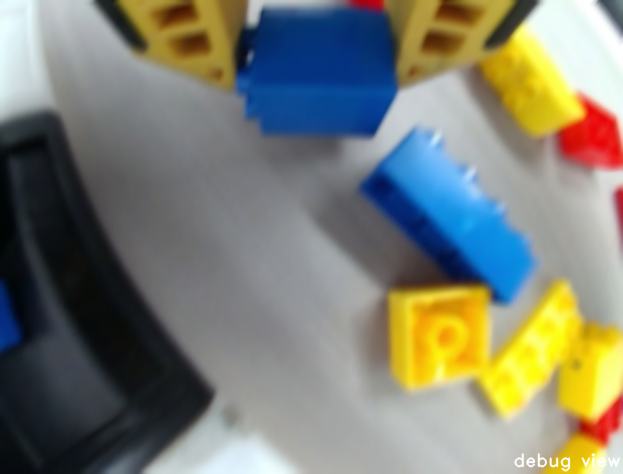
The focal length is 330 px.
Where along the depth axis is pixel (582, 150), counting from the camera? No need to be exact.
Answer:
11 cm.
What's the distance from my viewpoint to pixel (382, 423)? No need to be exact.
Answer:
11 cm.
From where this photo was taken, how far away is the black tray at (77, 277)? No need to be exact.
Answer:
7 cm.
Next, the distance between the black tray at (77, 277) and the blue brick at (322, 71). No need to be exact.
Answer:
9 cm.
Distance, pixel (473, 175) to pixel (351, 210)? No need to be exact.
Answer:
5 cm.
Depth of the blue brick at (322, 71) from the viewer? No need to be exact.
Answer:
7 cm.
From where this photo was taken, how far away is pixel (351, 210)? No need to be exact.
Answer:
12 cm.
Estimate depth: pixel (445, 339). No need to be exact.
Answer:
10 cm.
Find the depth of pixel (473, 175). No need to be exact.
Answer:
9 cm.
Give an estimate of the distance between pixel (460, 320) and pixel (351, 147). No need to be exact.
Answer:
7 cm.
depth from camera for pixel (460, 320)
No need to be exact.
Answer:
10 cm.
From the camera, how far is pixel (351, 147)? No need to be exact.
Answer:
12 cm.
